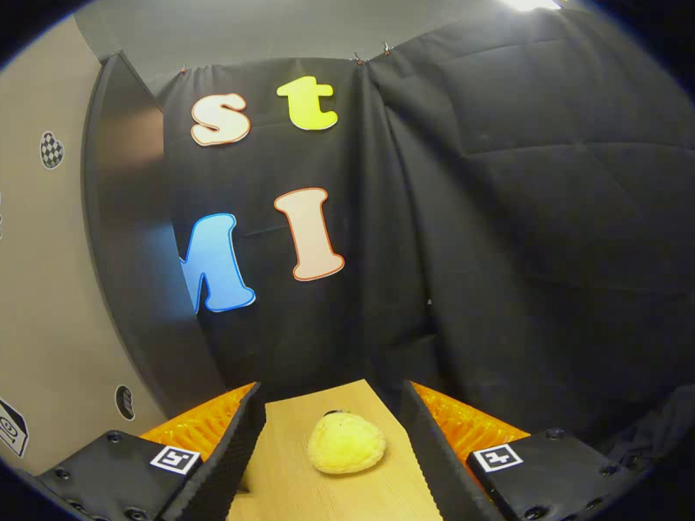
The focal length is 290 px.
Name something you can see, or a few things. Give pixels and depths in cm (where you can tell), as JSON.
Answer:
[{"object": "wooden tabletop", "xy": [330, 510]}, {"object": "yellow plush", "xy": [346, 442], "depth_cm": 45.9}]

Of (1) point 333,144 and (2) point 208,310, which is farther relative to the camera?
(1) point 333,144

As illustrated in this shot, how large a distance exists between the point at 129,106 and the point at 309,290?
2.424ft

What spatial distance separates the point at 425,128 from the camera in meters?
0.757

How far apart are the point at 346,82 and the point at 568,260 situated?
39.80 inches

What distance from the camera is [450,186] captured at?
0.746 meters

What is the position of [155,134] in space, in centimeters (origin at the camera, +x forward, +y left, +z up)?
(42.1, 39.0, 30.5)

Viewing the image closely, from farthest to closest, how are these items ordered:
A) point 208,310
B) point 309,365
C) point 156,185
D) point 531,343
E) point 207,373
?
point 309,365
point 208,310
point 531,343
point 207,373
point 156,185

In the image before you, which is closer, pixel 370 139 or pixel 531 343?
pixel 531 343

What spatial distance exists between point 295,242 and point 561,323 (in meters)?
0.809

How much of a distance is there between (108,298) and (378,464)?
0.642 metres

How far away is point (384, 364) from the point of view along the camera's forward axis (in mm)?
937

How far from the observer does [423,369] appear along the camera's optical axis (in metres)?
0.914

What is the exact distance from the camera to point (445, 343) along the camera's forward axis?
0.840 meters

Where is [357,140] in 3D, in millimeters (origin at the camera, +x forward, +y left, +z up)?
(895, -42, 476)

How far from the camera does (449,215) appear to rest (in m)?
0.764

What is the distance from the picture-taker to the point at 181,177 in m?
0.692

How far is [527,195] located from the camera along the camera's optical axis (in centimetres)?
56.9
